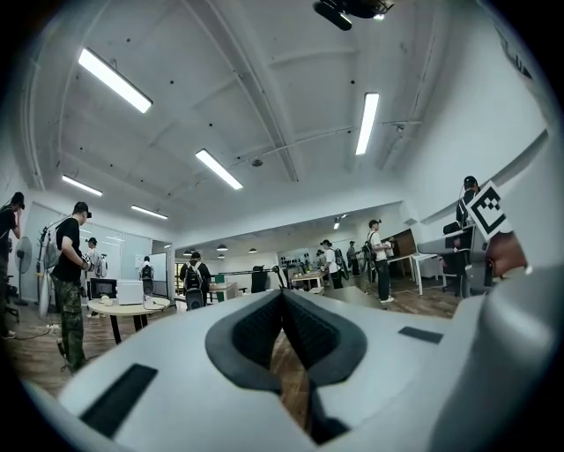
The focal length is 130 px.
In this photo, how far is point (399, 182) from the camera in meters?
2.878

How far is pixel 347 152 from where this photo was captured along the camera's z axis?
2.924 metres

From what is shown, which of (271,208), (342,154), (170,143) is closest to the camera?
(170,143)

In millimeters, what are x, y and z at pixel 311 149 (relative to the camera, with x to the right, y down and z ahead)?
(685, -1781, 2842)

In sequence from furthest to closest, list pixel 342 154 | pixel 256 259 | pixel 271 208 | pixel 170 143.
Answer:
pixel 256 259 > pixel 271 208 > pixel 342 154 > pixel 170 143

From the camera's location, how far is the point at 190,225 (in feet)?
15.589

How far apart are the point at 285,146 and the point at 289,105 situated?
0.757 meters

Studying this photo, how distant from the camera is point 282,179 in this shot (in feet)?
12.948

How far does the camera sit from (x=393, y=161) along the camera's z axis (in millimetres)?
2791

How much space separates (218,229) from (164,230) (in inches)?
101.55

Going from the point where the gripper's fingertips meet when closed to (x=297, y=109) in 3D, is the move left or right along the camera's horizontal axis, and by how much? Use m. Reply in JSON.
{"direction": "right", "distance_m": 0.256}

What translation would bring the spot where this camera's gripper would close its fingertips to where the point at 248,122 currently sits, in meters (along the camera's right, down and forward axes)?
(-0.653, -1.997, 1.987)

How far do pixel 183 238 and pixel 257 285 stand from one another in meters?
3.901

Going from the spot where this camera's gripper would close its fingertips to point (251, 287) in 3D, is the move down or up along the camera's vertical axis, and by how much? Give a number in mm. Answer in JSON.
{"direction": "down", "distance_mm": 1542}

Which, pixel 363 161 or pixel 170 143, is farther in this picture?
pixel 363 161

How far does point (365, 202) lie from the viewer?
3.083 m

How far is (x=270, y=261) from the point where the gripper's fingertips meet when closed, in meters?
5.838

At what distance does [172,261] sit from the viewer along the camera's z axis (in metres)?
4.434

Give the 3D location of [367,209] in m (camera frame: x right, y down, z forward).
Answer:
(2.230, -0.414, 3.150)

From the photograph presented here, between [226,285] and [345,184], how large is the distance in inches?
160.59

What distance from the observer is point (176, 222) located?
192.60 inches

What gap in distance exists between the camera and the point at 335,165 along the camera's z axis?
341.8 centimetres

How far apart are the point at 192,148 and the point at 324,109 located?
2852mm

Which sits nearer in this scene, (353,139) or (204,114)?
(204,114)

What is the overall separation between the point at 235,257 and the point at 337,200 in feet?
15.838

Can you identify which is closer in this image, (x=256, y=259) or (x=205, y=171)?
(x=205, y=171)

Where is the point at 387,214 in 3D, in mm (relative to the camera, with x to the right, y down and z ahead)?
(3746, -403, 4024)
